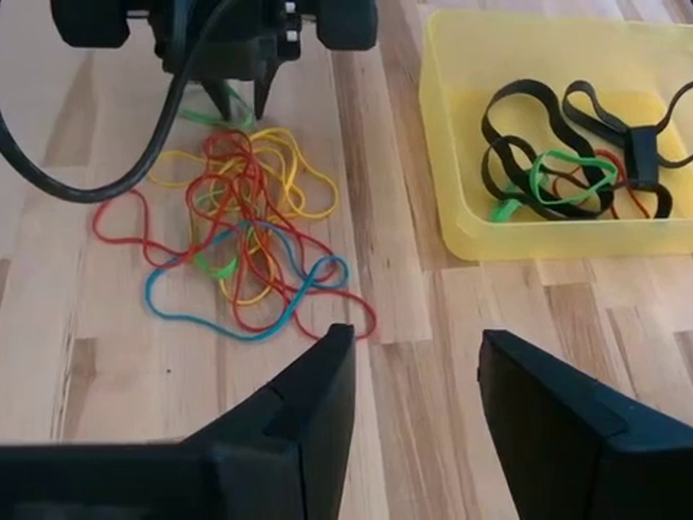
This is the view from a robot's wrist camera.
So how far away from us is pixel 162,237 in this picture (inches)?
Roughly 12.6 in.
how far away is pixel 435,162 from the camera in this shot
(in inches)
About 13.3 in from the camera.
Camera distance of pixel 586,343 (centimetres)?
Approximately 30.9 cm.
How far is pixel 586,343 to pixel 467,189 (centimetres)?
Straight line: 14.0 cm.
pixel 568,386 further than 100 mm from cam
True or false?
False.
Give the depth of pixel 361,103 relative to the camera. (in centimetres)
Pixel 361,103 sits about 38.5 cm away.
